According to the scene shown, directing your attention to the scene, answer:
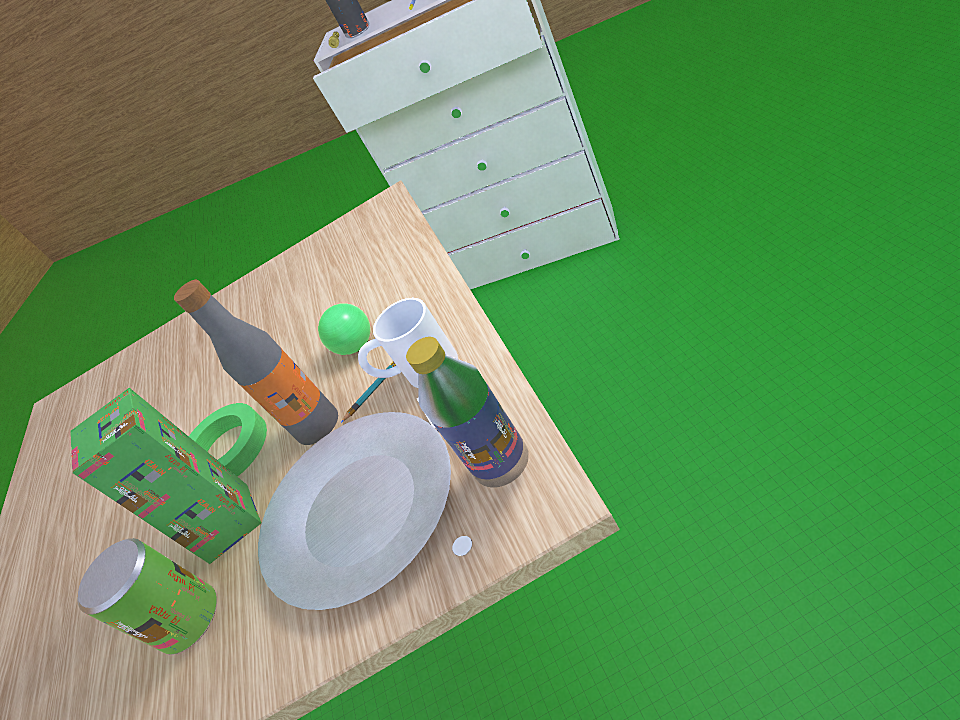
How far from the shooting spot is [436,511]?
2.068ft

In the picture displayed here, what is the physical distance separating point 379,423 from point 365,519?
0.376 feet

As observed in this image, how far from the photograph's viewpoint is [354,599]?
1.973 feet

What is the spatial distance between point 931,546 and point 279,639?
3.471 ft

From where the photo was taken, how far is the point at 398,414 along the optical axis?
2.429ft

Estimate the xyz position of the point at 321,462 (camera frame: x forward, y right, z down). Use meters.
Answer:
(0.751, -0.178, 0.115)

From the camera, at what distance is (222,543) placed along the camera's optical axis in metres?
0.729

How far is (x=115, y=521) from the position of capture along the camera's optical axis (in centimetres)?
85.7

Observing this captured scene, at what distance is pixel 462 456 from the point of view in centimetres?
61.3

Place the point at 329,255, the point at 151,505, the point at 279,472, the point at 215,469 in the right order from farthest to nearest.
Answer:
the point at 329,255
the point at 279,472
the point at 215,469
the point at 151,505

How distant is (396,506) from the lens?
0.672 meters

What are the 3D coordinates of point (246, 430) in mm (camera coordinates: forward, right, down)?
(828, -289, 87)

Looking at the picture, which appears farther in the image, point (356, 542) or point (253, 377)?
point (253, 377)

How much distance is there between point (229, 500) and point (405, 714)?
808 mm

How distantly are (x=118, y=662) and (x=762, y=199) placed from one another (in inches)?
70.50

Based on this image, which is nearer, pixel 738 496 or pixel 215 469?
pixel 215 469

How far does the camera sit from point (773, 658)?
110.1 cm
